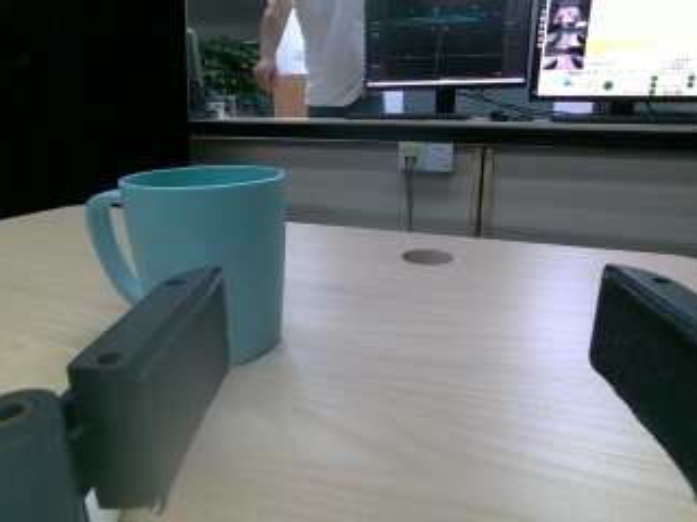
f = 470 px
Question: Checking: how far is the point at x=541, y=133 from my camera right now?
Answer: 1083mm

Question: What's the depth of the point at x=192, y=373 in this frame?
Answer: 85mm

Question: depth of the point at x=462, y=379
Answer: 246mm

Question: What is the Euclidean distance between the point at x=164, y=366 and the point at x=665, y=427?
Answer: 82mm

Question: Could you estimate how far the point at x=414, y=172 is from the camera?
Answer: 1471mm

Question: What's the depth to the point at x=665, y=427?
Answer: 76mm

